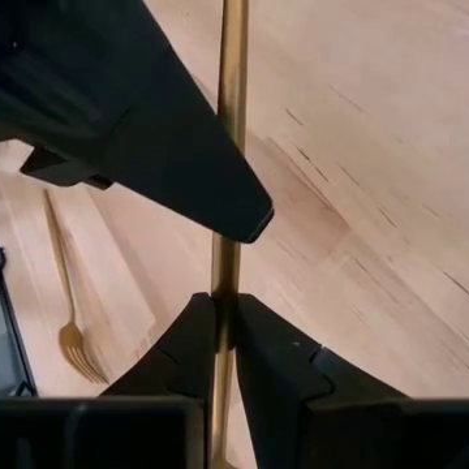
* **TCP correction for the fork:** Left: 4 in, down: 6 in.
